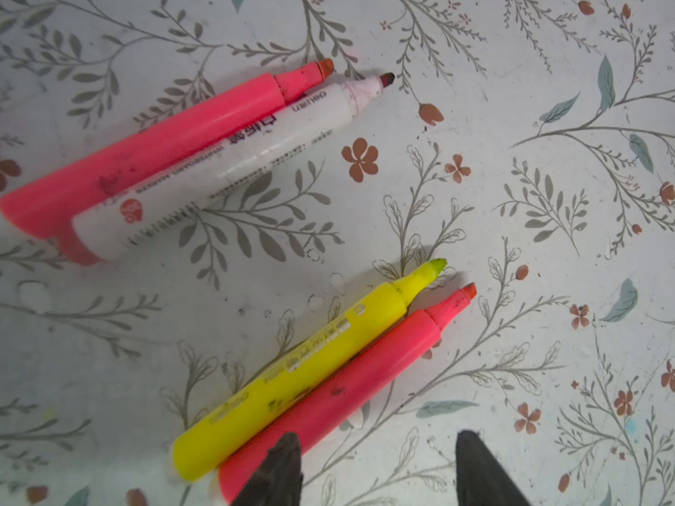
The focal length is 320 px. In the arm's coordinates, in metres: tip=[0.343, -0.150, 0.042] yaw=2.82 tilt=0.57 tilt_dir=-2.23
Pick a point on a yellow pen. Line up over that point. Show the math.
Yellow pen: pixel (203, 447)
Where the gripper would land: (362, 412)
Offset right in the image ≈ -0.054 m
Offset up in the image ≈ -0.004 m
Image right, in the arm's axes = (cos(yaw), sin(yaw)) = (cos(2.82), sin(2.82)) = (-0.949, 0.316)
Image up, in the arm's axes = (-sin(yaw), cos(yaw)) = (-0.316, -0.949)
Move = offset right × image right + offset up × image up = -0.054 × (-0.949, 0.316) + (-0.004) × (-0.316, -0.949) = (0.053, -0.013) m
Target = tip + move = (0.343, -0.150) + (0.053, -0.013) = (0.396, -0.163) m
Distance to move = √(0.053² + (-0.013)²) = 0.055 m
Lined up to begin with (within 0.02 m)? 0.055 ≥ 0.02, so no
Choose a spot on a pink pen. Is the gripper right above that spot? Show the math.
Pink pen: pixel (340, 395)
Where the gripper would land: (362, 412)
Offset right in the image ≈ -0.009 m
Offset up in the image ≈ 0.008 m
Image right, in the arm's axes = (cos(yaw), sin(yaw)) = (cos(2.82), sin(2.82)) = (-0.949, 0.316)
Image up, in the arm's axes = (-sin(yaw), cos(yaw)) = (-0.316, -0.949)
Move = offset right × image right + offset up × image up = -0.009 × (-0.949, 0.316) + 0.008 × (-0.316, -0.949) = (0.006, -0.010) m
Target = tip + move = (0.343, -0.150) + (0.006, -0.010) = (0.349, -0.160) m
Distance to move = √(0.006² + (-0.010)²) = 0.012 m
Lined up (within 0.02 m)? 0.012 < 0.02, so yes
